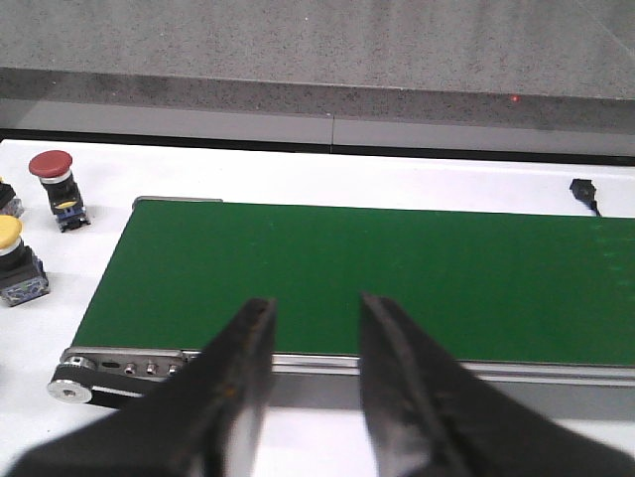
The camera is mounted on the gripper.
(1) I'm wondering how far the yellow cap near (10, 224) is from the red-capped button near (50, 164).
A) 1.5 in B) 3.1 in
Solution: B)
(2) Where along the depth axis is the yellow cap near (10, 224), counting from the camera?
A) 15.7 in B) 10.4 in
Solution: A)
(3) Looking at the red-capped button, how wide is it?
A) 1.4 in B) 0.8 in C) 0.3 in D) 0.5 in
Solution: A)
(4) How far is the red-capped button from where the picture was taken?
A) 18.0 in B) 35.5 in
Solution: A)
